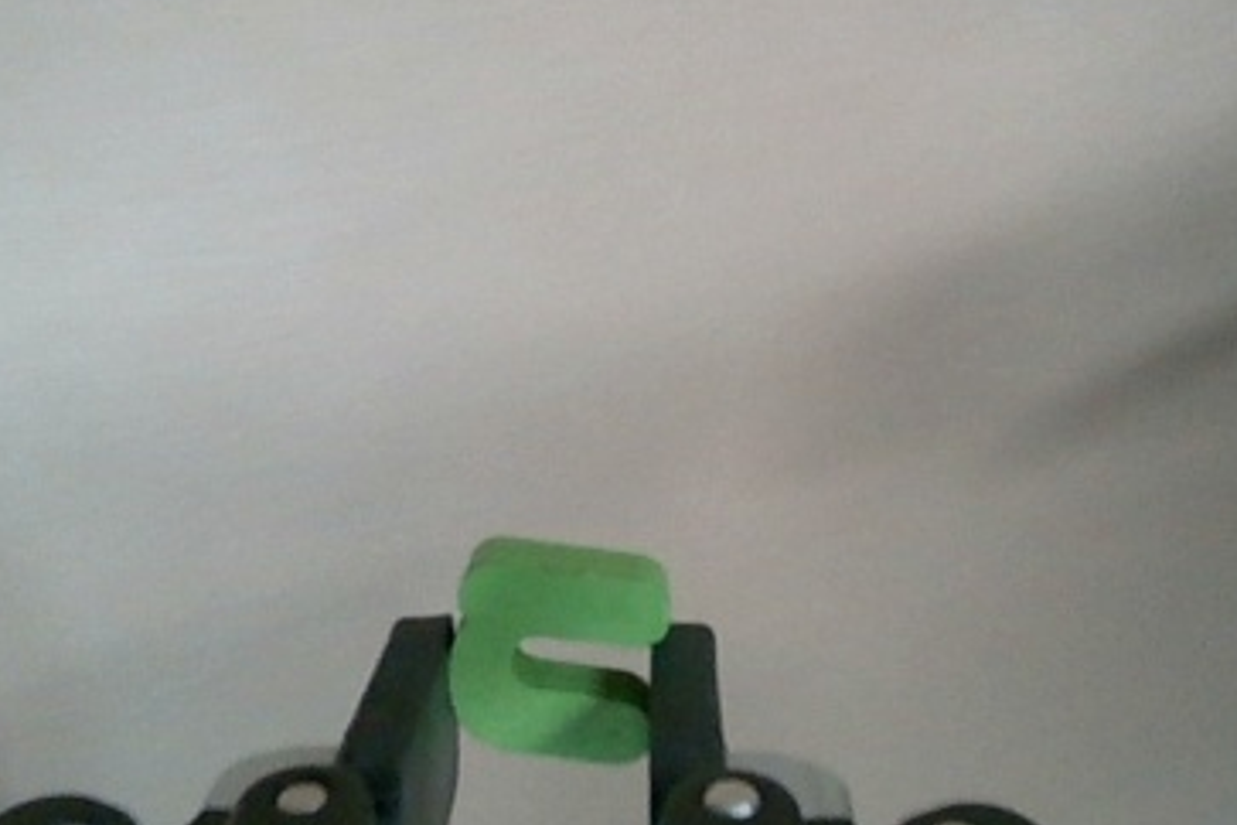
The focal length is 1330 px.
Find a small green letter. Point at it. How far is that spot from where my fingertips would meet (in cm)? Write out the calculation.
Where the fingertips would meet: pixel (548, 746), depth ≈ 16.4 cm
Small green letter: pixel (563, 591), depth ≈ 14.8 cm
Forward = object depth − fingertip depth = 14.8 − 16.4 = -1.6 cm
Right of the fingertips ≈ 0.3 cm
Down from the fingertips ≈ -2.4 cm
Straight-line distance = √(forward² + right² + down²) = √((-1.6)² + 0.3² + (-2.4)²) = 2.9 cm
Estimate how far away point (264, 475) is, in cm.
24.8
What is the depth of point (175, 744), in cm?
26.0
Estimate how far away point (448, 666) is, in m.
0.15
